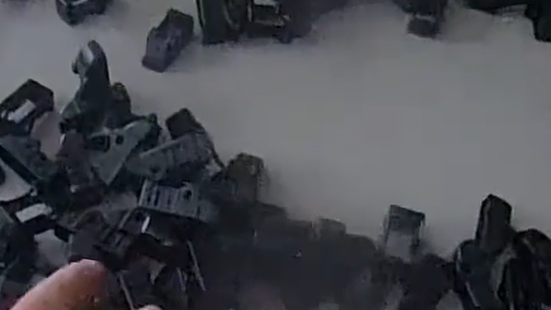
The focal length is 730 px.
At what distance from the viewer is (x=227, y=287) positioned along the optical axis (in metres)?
0.408

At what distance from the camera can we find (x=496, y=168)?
55.3 cm

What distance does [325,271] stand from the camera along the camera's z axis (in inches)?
16.99

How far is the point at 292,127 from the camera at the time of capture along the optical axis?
557 millimetres

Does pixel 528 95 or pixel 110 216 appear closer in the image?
pixel 110 216

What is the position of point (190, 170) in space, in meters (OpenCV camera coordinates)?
(-0.051, 0.009, 0.437)

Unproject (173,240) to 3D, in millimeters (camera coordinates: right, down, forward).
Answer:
(-58, 49, 412)

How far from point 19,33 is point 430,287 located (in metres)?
0.334

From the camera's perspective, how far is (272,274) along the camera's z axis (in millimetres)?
421

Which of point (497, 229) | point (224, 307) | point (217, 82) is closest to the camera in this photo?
point (224, 307)

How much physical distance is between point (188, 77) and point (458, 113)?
20.2cm

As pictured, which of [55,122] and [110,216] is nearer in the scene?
[110,216]

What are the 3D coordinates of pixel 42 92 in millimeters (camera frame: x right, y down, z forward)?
(-158, -42, 479)

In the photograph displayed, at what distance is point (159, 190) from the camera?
41.3 cm

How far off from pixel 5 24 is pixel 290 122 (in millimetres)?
228

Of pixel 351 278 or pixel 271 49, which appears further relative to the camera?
pixel 271 49

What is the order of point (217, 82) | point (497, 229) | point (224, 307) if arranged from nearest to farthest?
point (224, 307) → point (497, 229) → point (217, 82)

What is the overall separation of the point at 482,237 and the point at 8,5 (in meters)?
0.372

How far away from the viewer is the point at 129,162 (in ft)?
1.424

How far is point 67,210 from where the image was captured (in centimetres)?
42.2

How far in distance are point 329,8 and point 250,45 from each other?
0.231 feet

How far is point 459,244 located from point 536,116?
0.143 m

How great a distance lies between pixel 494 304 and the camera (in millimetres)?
438
